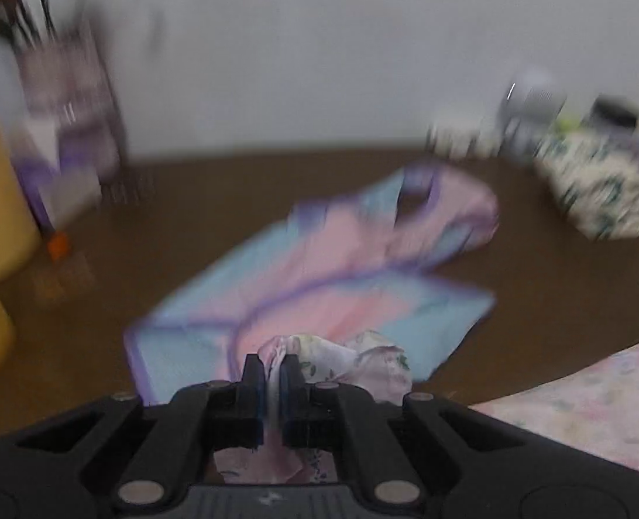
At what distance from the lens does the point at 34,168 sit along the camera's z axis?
0.463m

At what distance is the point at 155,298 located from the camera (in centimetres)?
37.4

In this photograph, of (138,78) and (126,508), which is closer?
(126,508)

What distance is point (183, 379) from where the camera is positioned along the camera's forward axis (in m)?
0.289

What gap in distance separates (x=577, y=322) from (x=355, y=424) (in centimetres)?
32.1

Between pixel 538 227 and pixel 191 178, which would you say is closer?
pixel 538 227

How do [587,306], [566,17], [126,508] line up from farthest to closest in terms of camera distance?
[566,17]
[587,306]
[126,508]

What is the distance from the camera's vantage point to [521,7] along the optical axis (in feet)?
1.628

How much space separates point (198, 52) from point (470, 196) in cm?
42.7

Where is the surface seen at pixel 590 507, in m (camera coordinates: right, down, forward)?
(0.044, 0.038, 0.051)

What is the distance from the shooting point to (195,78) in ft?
1.942

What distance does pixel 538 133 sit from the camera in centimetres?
54.3

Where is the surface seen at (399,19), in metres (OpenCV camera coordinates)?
(0.118, -0.328, 0.529)

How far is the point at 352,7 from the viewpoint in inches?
20.60

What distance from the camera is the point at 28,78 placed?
0.464 m

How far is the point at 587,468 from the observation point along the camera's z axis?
0.198 ft

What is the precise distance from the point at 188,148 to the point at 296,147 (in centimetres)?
17.7

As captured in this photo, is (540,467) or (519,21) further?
(519,21)

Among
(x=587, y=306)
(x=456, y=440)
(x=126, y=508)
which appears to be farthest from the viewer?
(x=587, y=306)

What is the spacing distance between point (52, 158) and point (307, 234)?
0.343 metres

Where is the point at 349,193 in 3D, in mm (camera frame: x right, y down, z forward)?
(36, -77, 508)

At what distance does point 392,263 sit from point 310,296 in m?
0.078

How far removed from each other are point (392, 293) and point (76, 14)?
619 mm
